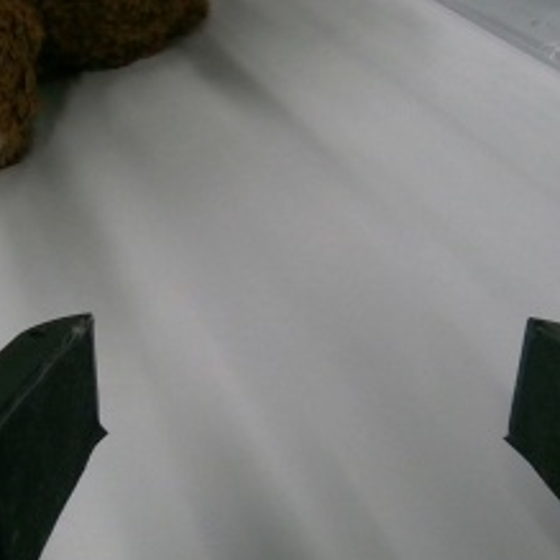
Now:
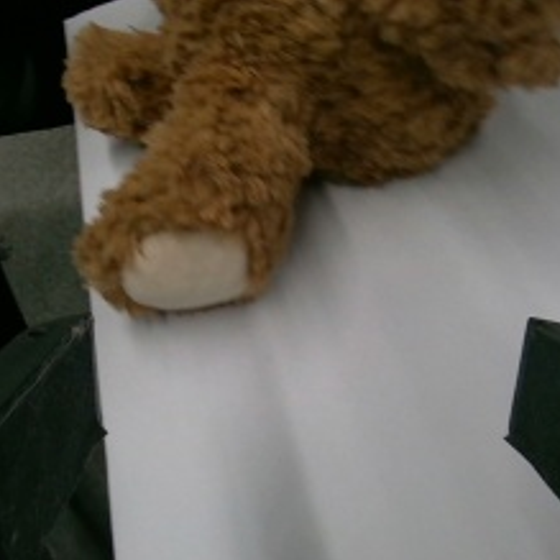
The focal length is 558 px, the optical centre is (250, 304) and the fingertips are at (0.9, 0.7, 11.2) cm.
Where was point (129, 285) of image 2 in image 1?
out of view
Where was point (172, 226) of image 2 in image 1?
out of view
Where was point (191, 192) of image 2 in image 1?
out of view
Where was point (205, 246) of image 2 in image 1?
out of view
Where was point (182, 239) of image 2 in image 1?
out of view
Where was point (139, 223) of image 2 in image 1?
out of view
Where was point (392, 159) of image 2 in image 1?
[123, 32]
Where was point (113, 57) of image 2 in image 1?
out of view
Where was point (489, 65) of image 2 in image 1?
out of view
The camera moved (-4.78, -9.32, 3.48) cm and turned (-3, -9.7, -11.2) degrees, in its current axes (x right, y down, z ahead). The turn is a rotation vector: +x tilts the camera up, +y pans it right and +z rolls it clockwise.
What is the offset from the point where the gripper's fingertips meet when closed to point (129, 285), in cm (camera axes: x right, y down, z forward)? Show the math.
Match in image 1: out of view, so can't triangulate
Depth by eye ≈ 20.2 cm
Right of the camera = (x − centre x) × depth / focal length = (129 − 250) × 20.2 / 558 = -4.4 cm
Down from the camera = (y − centre y) × depth / focal length = (285 − 304) × 20.2 / 558 = -0.7 cm
From the fingertips = (right, down, depth) − fingertips = (-4.4, -0.7, 20.2) − (0.9, 0.7, 11.2) = (-5.3, -1.4, 9.0) cm
Between the fingers? no
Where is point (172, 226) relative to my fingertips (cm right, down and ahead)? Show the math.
Match in image 1: out of view, so can't triangulate
Depth by eye ≈ 18.5 cm
Right of the camera = (x − centre x) × depth / focal length = (172 − 250) × 18.5 / 558 = -2.6 cm
Down from the camera = (y − centre y) × depth / focal length = (226 − 304) × 18.5 / 558 = -2.6 cm
From the fingertips = (right, down, depth) − fingertips = (-2.6, -2.6, 18.5) − (0.9, 0.7, 11.2) = (-3.5, -3.3, 7.3) cm
Between the fingers? no
